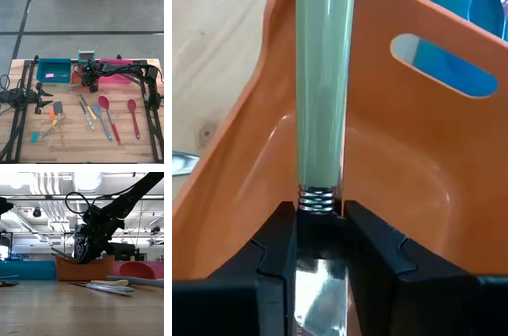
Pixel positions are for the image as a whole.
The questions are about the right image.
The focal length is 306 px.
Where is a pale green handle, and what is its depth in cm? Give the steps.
Location: (324, 93)
Opposite edges: (295, 94), (347, 94)
Size in pixels = 347 − 295 = 52 px
True size ≈ 1.4 cm
Depth = focal length × true size ÷ size in pixels = 306 × 1.4 ÷ 52 = 8.2 cm
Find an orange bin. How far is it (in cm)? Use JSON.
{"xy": [446, 177], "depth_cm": 17.3}
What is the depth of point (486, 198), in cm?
15.3
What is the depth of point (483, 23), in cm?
22.9
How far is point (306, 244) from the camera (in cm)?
9.3
